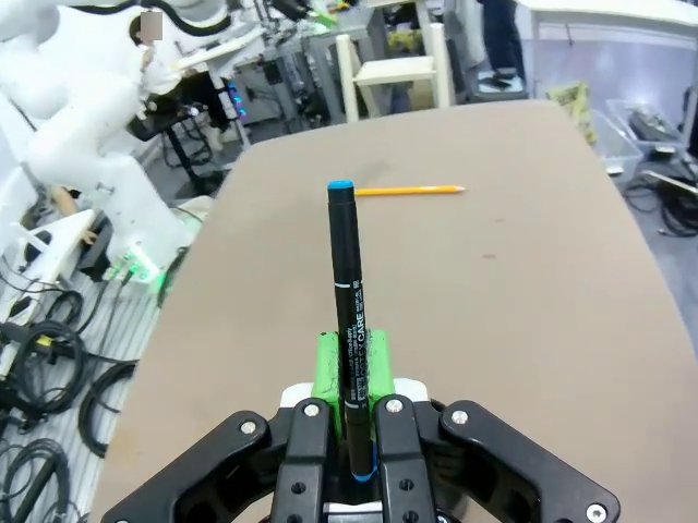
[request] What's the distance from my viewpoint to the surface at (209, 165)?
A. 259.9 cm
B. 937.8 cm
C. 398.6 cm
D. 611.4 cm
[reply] A
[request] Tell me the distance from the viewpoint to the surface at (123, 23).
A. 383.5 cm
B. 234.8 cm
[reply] B
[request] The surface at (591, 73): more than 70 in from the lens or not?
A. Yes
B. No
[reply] A
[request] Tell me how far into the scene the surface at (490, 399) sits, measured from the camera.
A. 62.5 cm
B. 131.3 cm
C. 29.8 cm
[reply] C
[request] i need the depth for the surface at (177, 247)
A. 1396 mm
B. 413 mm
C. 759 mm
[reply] C
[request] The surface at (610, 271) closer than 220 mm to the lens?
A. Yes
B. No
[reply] B
